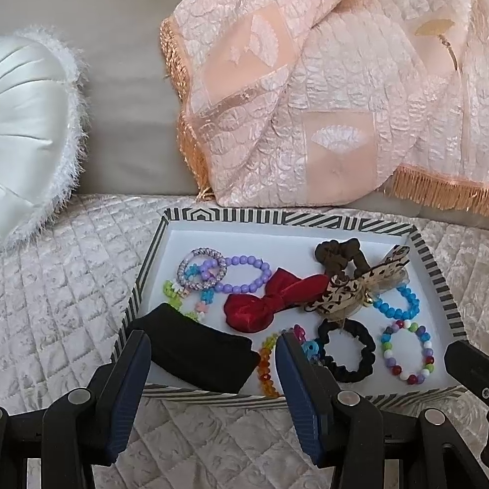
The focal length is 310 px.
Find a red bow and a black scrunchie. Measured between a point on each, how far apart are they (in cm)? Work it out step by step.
Red bow: at (249, 313), depth ~ 27.6 cm
Black scrunchie: at (352, 326), depth ~ 26.8 cm
Gap in the image plane ~ 10.1 cm
Depth gap = 27.6 - 26.8 = 0.8 cm
Distance = sqrt(gap in the image plane**2 + depth gap**2) = sqrt(10.1**2 + 0.8**2) = 10.1 cm
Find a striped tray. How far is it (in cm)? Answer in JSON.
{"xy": [280, 237], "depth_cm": 38.2}
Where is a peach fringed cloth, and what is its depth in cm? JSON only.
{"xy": [327, 73], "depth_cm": 32.9}
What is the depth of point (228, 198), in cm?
44.0
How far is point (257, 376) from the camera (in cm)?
25.1
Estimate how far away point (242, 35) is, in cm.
31.3
